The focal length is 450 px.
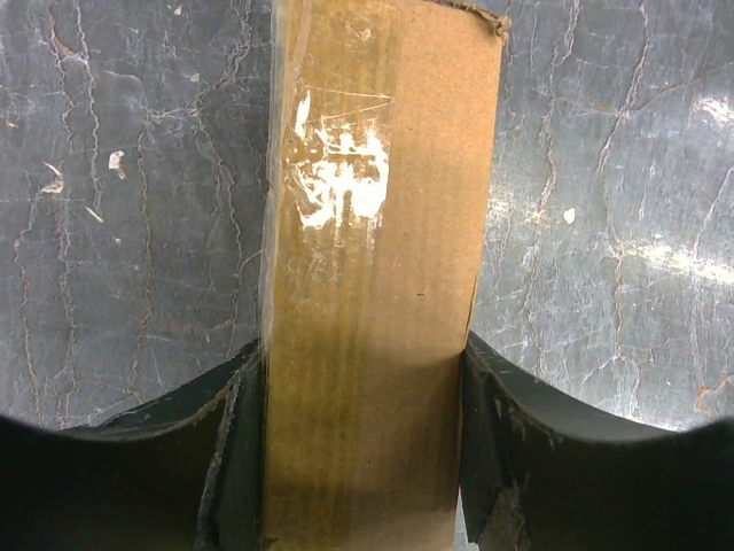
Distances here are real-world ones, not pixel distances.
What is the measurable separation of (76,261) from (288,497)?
0.136 m

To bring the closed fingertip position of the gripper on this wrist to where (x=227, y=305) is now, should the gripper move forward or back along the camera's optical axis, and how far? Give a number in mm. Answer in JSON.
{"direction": "forward", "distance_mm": 43}

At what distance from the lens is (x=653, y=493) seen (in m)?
0.045

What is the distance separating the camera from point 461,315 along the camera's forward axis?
0.111 metres

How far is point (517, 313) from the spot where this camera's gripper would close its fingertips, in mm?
100

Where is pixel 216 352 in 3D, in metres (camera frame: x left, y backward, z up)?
(0.068, -0.193, -0.033)

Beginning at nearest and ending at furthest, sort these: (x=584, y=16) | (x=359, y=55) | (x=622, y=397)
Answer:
(x=359, y=55), (x=584, y=16), (x=622, y=397)

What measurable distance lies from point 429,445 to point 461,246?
0.050 m

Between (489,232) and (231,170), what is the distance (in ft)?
0.389

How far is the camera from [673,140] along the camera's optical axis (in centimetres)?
22.5

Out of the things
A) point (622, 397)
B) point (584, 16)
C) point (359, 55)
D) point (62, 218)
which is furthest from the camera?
point (622, 397)

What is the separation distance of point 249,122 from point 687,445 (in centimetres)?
18.4

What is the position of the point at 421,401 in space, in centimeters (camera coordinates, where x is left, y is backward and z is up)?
(-1.2, -11.0, -3.0)

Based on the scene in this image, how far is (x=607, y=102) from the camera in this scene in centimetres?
21.6

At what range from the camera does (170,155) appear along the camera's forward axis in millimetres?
182

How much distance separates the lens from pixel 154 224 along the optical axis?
18.3 cm

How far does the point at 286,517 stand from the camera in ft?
0.352

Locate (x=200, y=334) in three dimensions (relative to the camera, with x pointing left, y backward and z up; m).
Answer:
(0.074, -0.191, -0.025)

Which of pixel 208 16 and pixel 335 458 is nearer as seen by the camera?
pixel 335 458

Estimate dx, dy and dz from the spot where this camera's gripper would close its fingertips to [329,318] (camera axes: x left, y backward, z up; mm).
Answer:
(8, 46, 10)

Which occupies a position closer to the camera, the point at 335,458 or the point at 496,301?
the point at 335,458

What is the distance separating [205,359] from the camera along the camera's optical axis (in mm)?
193

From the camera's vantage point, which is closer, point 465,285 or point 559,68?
point 465,285

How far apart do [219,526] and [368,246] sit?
0.063 m

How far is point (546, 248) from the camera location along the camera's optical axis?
0.715 feet

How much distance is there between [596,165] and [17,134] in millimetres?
250

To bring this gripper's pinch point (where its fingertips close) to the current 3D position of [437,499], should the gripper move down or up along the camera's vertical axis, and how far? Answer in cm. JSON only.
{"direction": "down", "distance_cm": 3.7}
